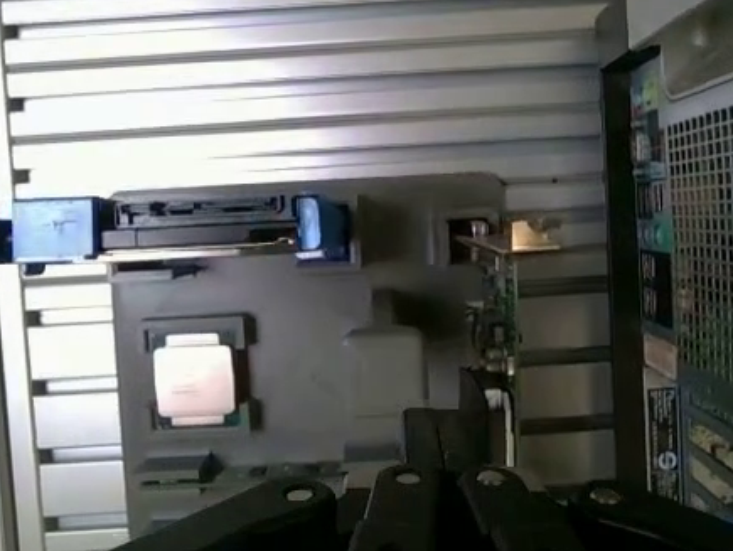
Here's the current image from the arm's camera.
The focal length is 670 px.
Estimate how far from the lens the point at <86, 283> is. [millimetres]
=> 374 mm
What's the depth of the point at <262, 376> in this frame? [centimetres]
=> 36.9 cm
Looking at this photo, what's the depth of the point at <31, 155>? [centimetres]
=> 36.9 cm
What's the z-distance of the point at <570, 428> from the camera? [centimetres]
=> 37.5 cm
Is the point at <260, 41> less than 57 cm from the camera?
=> yes
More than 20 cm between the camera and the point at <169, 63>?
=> yes
